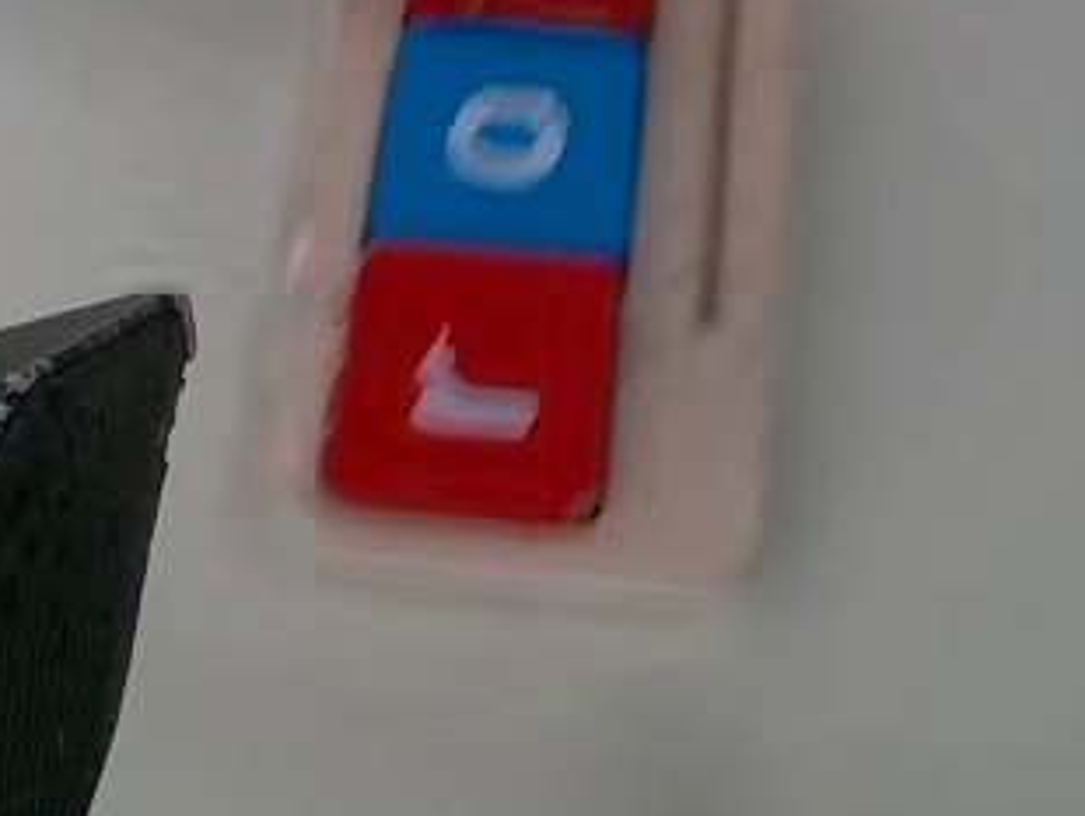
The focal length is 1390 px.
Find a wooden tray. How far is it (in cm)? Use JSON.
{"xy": [722, 453], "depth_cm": 15.5}
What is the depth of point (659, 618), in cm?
15.2
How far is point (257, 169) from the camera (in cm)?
17.9
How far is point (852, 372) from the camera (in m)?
0.16
